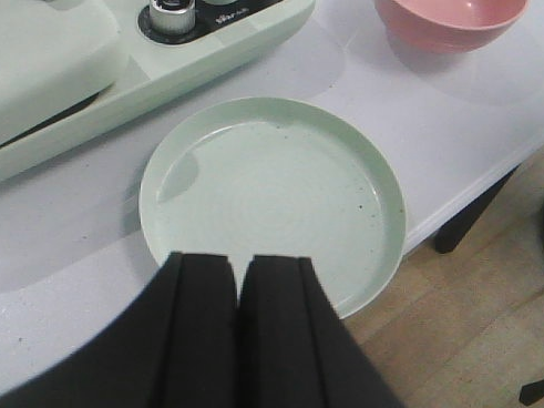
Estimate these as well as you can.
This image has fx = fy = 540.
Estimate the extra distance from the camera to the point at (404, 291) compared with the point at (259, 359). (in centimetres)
117.6 cm
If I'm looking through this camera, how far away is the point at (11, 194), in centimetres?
37.7 cm
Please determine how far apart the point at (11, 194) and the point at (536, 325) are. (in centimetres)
119.6 cm
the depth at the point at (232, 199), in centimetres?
39.3 cm
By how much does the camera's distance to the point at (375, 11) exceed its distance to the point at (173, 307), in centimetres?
43.2 cm
